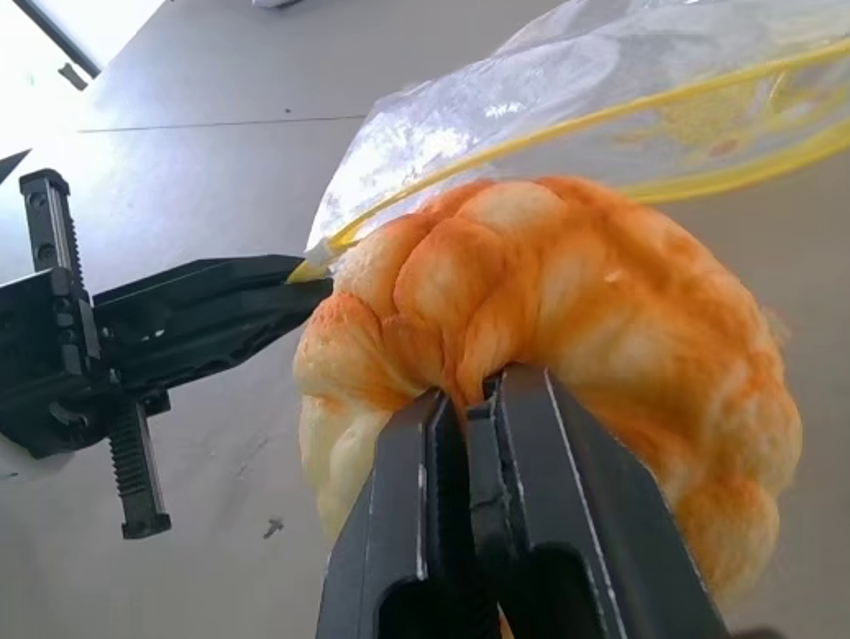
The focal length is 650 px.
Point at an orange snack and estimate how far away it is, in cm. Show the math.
Location: (589, 334)
Edge pixels: (304, 333), (799, 415)
Size in pixels = sqrt((799 - 304)^2 + (415 - 333)^2) = 502 px
Physical size ≈ 8.0 cm
Distance from the camera = focal length * physical size / size in pixels = 650 * 8.0 / 502 = 10.4 cm
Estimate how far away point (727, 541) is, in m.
0.094
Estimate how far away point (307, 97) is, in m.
0.398
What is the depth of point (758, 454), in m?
0.096
